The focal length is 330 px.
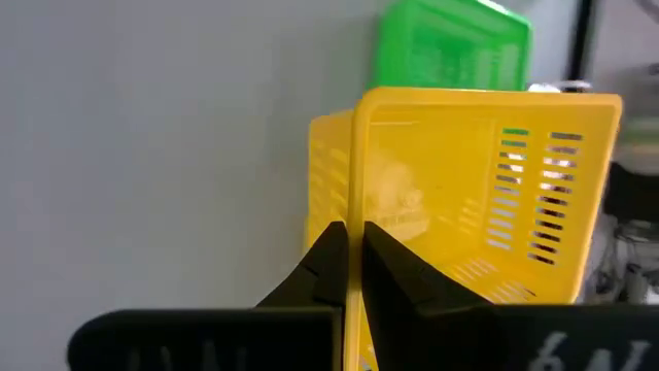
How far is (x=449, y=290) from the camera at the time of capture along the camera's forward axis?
0.063 metres

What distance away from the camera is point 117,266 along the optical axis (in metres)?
0.229

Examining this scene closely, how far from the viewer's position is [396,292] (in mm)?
65

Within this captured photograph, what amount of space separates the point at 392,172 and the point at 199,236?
0.155 metres

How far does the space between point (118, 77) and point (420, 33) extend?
0.828 feet

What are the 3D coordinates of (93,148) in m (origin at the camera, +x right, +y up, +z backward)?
(-0.152, 0.022, -0.216)

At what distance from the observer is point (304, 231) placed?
0.289 metres

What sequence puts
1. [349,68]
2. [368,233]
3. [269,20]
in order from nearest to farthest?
[368,233] → [269,20] → [349,68]

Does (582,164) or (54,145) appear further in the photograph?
(54,145)

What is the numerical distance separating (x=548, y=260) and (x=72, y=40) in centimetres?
31.3

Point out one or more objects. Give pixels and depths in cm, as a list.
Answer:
- lifted yellow basket (484, 206): 21.1 cm

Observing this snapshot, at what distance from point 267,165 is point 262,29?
0.345 feet

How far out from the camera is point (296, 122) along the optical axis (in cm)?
27.8

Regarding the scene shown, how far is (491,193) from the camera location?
20.9 centimetres

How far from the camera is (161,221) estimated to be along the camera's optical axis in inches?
9.39

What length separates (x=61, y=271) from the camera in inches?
8.43

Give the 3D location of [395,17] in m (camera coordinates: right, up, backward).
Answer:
(0.059, 0.143, -0.287)

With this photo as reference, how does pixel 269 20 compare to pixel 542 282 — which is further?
pixel 269 20
